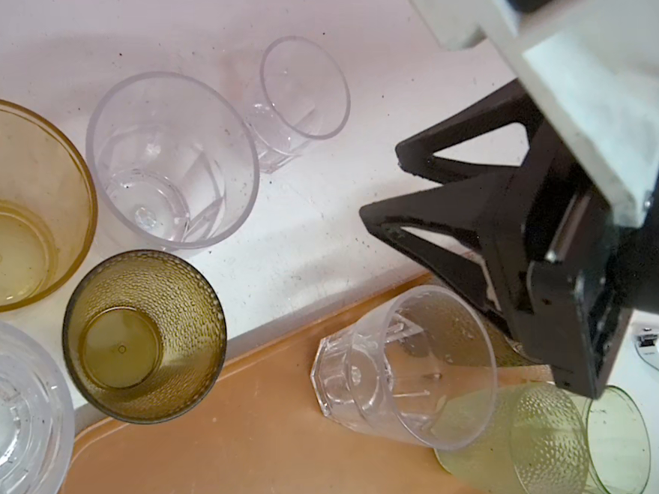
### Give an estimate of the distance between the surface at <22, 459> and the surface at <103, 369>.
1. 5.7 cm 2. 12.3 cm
1.

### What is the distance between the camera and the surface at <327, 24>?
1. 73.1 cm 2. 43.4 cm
2.

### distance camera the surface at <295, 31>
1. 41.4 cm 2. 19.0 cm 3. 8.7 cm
1.

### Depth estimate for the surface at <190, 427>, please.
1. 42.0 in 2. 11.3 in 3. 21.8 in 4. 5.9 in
2.

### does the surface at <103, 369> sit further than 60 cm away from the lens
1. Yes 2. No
2.

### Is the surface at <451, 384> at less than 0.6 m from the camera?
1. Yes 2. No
1.

